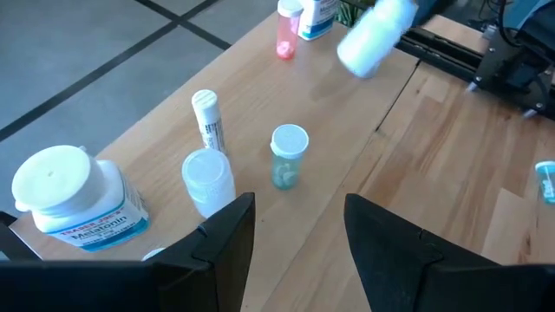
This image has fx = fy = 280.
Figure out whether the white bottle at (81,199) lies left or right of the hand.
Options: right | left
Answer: left
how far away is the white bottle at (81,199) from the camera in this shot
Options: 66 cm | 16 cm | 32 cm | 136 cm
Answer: 16 cm
